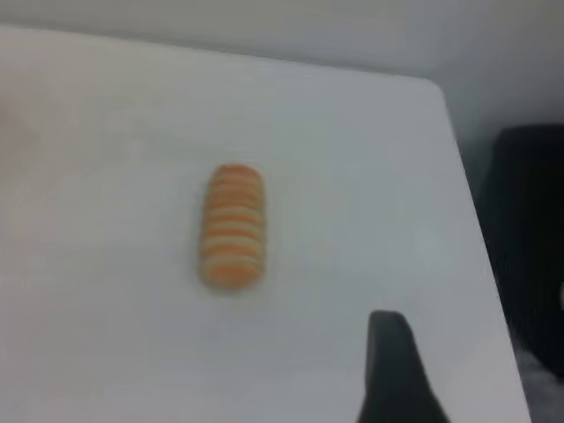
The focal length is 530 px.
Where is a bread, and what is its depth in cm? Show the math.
Pixel: (232, 247)
Endpoints: (203, 225), (265, 227)
Apparent span = √((265 - 203)² + (227 - 225)²) = 62 px
Real span ≈ 5.9 cm
Depth = focal length × real span / apparent span = 530 × 5.9 / 62 = 50.4 cm
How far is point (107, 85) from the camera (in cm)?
65.8
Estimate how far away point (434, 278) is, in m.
0.545
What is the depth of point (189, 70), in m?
0.699
